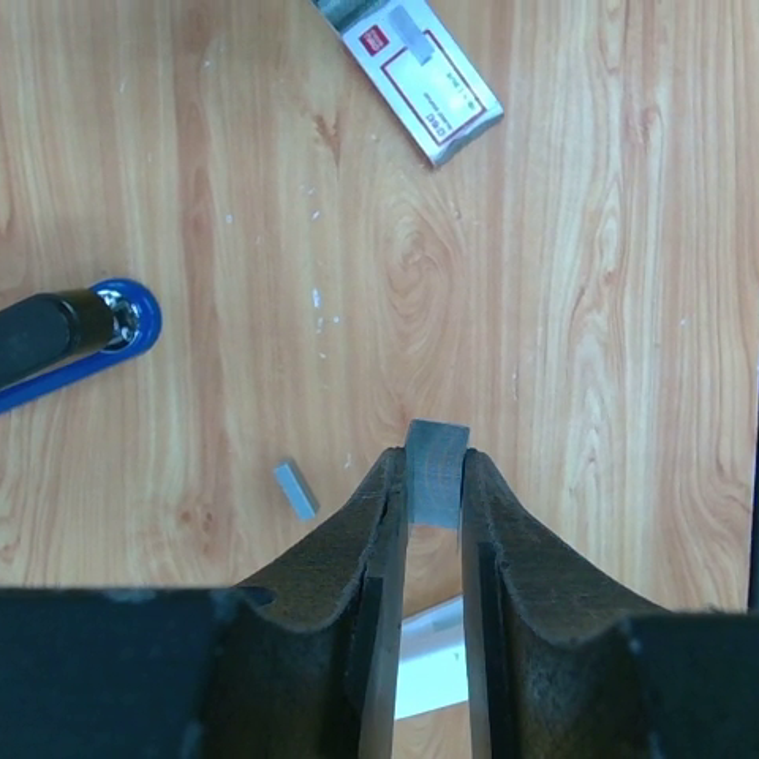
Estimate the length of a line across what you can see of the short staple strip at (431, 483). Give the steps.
Actual size ≈ 2.2 cm
Endpoints: (427, 525), (439, 423)
Size in pixels = √((439 - 427)² + (525 - 423)²) = 103 px
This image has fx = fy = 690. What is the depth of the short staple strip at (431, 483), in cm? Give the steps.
Distance = focal length × actual size / size in pixels = 690 × 2.2 / 103 = 14.7 cm
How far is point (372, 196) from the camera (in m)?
0.315
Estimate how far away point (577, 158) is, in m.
0.313
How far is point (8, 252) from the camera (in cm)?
31.8
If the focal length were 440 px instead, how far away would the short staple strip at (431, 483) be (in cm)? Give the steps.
Distance = focal length × actual size / size in pixels = 440 × 2.2 / 103 = 9.4 cm
